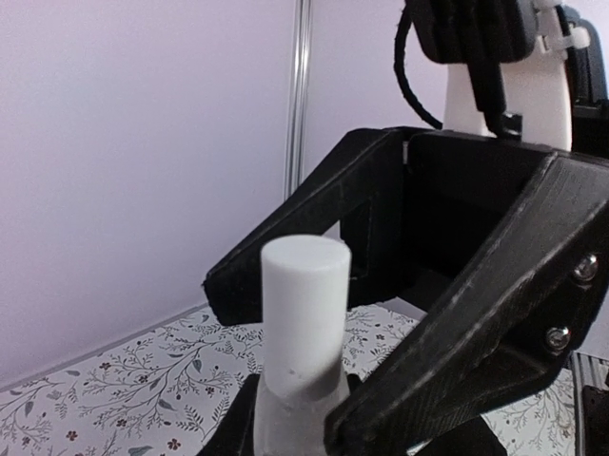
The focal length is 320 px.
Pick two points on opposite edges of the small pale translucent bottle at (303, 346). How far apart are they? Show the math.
True span: about 1.4 cm
Edge pixels: (265, 344), (342, 348)
Apparent span = sqrt((342 - 265)^2 + (348 - 344)^2) = 77 px
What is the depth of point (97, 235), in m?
0.450
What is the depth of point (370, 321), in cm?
61.5
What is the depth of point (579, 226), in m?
0.047
